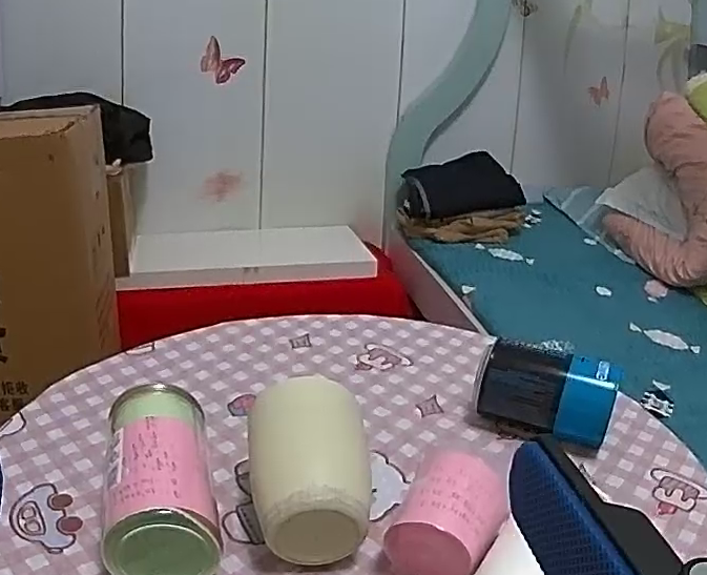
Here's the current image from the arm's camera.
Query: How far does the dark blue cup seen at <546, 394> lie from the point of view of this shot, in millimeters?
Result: ~473 mm
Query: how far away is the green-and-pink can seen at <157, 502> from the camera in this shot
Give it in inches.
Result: ~12.5 in
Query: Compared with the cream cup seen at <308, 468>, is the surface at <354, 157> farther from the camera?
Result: yes
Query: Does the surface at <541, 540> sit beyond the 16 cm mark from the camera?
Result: no
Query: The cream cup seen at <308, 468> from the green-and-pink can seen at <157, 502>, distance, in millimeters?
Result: ~87 mm
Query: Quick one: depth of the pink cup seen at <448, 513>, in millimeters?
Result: ~342 mm
